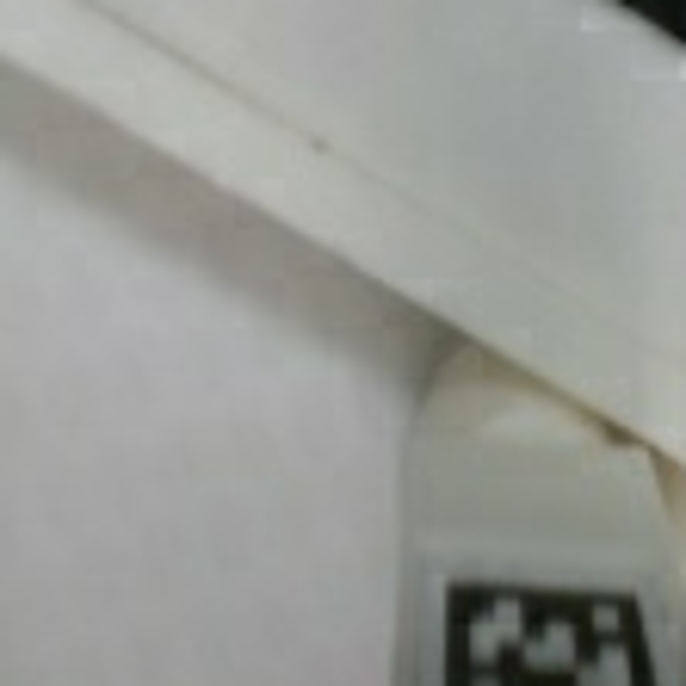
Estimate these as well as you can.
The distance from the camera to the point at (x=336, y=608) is 0.160 m.
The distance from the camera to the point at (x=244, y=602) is 0.161 m.
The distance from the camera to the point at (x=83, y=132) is 0.152 m.
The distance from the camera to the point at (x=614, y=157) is 0.116 m.
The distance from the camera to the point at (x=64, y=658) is 0.166 m.
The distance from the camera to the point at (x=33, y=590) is 0.165 m.
